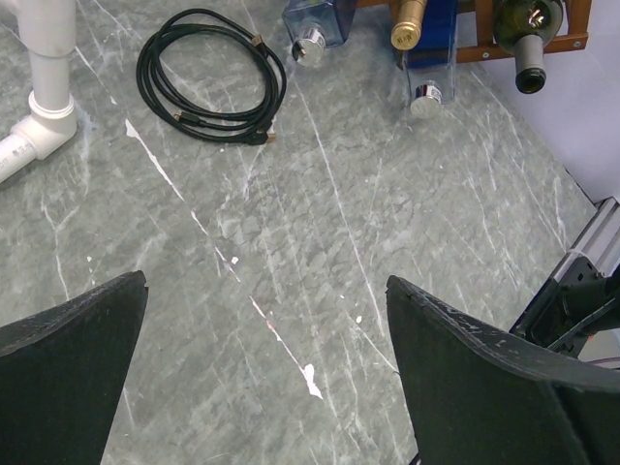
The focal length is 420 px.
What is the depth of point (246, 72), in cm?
49.7
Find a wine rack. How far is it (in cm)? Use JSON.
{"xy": [569, 43], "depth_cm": 52.4}
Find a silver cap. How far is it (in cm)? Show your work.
Location: (309, 46)
Endpoints: (297, 61), (323, 35)
Span in the image = √((323 - 297)² + (61 - 35)²) = 37 px
Real span ≈ 3.7 cm
Depth = focal length · real span / span in the image = 420 · 3.7 / 37 = 42.0 cm
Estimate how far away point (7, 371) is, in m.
0.075
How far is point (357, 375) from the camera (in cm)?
40.9
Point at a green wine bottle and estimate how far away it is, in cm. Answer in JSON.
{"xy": [529, 33], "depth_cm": 48.6}
